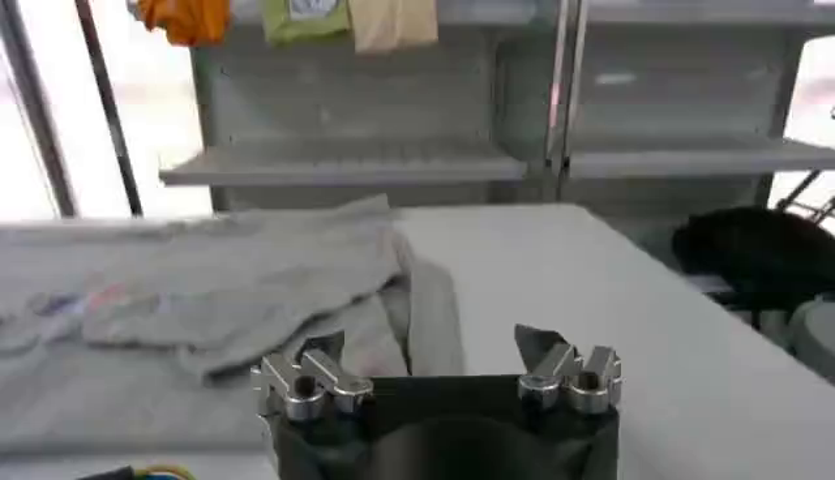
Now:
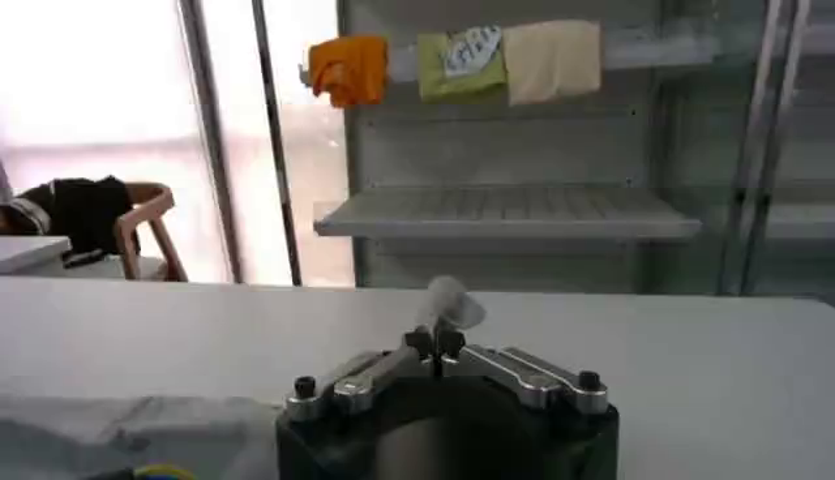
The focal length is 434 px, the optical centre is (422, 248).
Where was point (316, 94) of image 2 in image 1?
[149, 29]
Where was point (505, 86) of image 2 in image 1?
[351, 33]
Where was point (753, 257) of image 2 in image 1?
[563, 192]
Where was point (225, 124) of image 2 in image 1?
[39, 66]
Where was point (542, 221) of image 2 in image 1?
[393, 166]
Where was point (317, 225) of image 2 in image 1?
[163, 174]
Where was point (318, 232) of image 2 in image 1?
[165, 182]
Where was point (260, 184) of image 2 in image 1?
[96, 139]
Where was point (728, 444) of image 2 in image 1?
[477, 286]
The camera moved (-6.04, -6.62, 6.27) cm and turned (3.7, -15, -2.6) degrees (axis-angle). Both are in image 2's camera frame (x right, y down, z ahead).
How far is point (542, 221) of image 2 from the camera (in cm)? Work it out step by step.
In image 1: (393, 166)
Lens distortion: small
With the camera's turn undone = (393, 166) rotated by (-3.7, 15, 2.6) degrees = (511, 195)
Shift in x = 511 - 542 = -31 px
Pixels from centre = 511 - 422 = 89 px
Depth = (focal length · move right - pixels from centre · move ahead) / shift = (434 · (-6.04) - 89 · 6.27) / (-31) = (-2621.36 - 558.03) / (-31) = -3179.39 / (-31) = 102.6 cm
